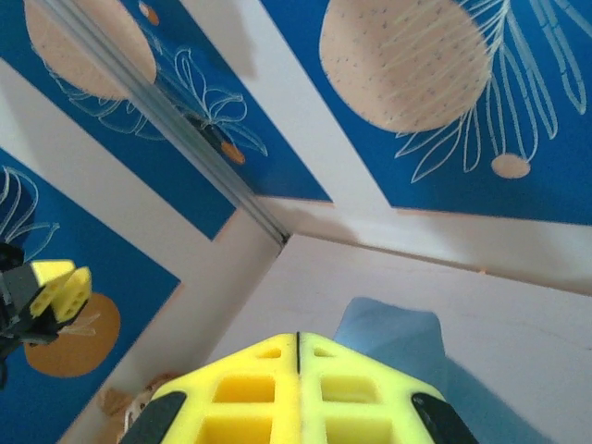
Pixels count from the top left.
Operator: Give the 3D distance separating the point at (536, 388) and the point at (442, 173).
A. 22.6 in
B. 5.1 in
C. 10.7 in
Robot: C
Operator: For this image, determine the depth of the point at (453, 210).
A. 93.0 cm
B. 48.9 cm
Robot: B
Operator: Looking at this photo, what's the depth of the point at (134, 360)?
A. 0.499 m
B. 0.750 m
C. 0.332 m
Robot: B
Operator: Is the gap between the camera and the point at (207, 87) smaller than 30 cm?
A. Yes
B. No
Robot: B
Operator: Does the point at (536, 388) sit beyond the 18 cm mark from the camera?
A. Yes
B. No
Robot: A
